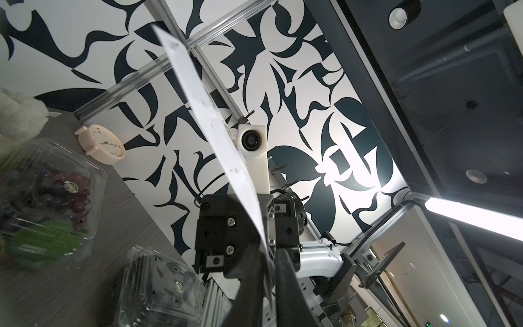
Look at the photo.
The small round label located at 71,187 is to the right of the end effector, true? Return a boolean. false
Depth to the small round label located at 71,187, please. Use centimeters. It's roughly 33.5 cm from the lens.
